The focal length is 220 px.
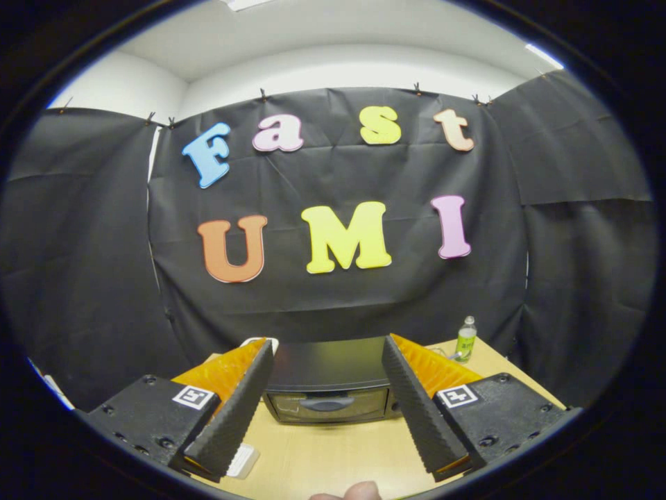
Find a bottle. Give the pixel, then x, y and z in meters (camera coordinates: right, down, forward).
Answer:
(466, 339), at (0.427, 0.325, 0.560)

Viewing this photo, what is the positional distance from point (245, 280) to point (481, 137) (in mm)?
1470

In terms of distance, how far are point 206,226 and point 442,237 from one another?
1.058 metres

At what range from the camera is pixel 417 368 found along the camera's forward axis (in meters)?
0.095

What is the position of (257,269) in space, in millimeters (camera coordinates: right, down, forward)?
(-315, 94, 898)

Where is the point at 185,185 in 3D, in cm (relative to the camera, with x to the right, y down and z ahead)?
(-73.8, -37.5, 89.8)

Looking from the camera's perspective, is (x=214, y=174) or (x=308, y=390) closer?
(x=308, y=390)

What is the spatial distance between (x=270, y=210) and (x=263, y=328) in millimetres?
589

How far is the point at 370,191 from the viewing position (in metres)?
0.933

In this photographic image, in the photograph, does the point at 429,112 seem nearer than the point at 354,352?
No

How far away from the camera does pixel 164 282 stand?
34.00 inches

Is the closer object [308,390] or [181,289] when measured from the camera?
[308,390]

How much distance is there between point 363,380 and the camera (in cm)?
39.6

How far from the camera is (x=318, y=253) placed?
91.7 cm

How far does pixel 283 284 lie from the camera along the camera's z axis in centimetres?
89.9

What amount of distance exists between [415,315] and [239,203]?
3.167 feet

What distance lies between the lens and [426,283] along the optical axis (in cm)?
88.5

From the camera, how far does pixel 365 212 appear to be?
92.7 centimetres
